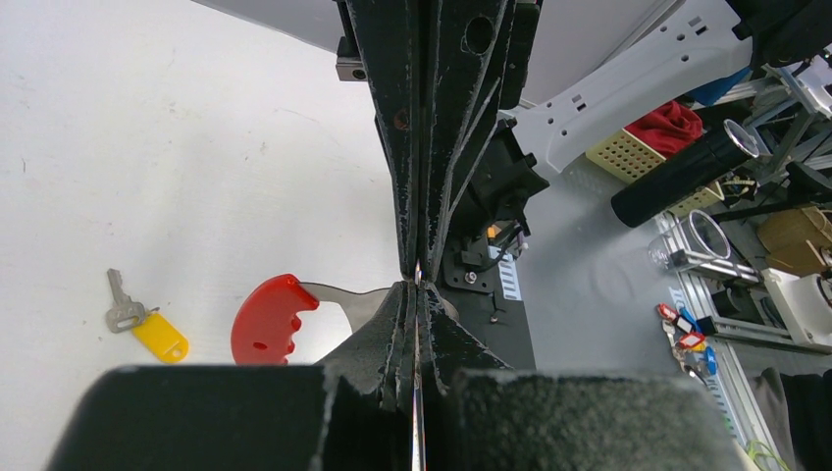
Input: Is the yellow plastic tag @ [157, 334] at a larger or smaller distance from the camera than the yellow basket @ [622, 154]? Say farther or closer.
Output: closer
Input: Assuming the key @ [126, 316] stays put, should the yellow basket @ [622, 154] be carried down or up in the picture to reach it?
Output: down
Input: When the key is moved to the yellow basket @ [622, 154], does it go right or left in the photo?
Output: right
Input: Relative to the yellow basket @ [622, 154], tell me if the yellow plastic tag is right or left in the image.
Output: left
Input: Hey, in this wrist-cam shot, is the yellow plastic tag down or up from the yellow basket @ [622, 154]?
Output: down
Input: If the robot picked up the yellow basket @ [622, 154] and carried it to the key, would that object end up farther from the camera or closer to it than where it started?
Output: closer
